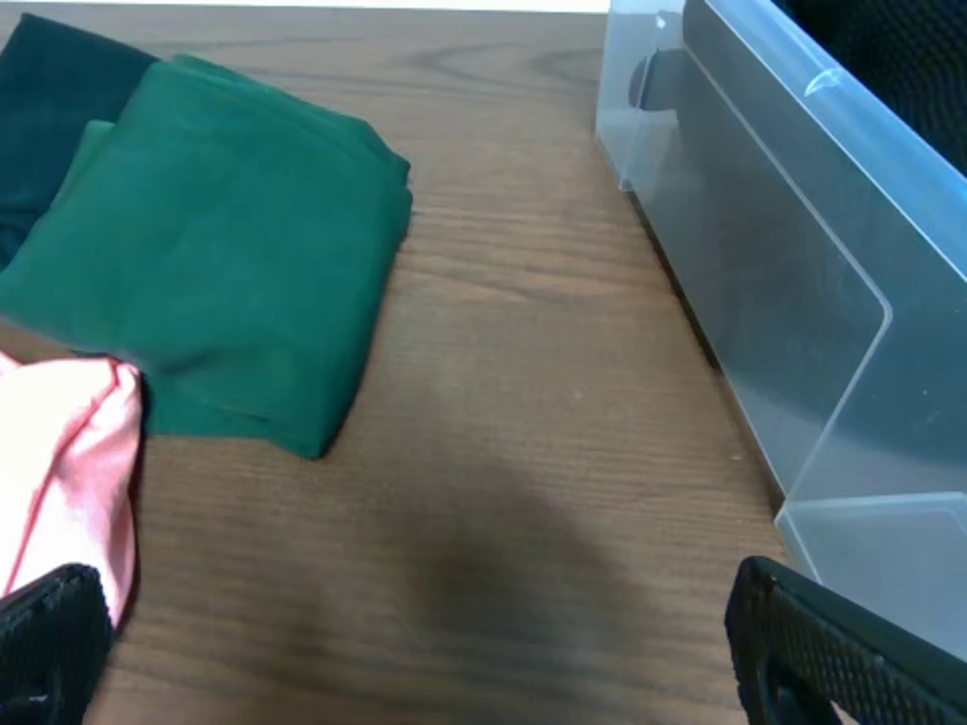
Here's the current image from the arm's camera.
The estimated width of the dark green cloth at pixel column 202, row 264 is 12.6 cm.
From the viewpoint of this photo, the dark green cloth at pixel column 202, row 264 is 23.8 cm away.
